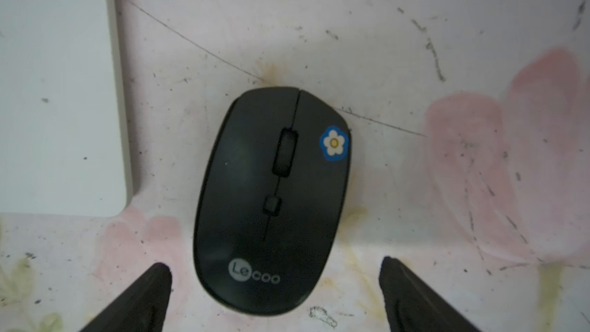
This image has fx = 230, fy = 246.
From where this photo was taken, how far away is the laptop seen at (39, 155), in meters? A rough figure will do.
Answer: I'd estimate 0.11 m.
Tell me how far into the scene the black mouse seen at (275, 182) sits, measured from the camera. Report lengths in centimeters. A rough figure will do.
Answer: Depth: 9 cm.
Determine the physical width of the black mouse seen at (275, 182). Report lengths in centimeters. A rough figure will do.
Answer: The black mouse seen at (275, 182): about 6 cm.
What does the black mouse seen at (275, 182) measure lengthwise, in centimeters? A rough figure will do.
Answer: Roughly 9 cm at its longest.
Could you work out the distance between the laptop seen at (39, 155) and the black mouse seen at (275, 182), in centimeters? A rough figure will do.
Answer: Best guess: 11 cm.
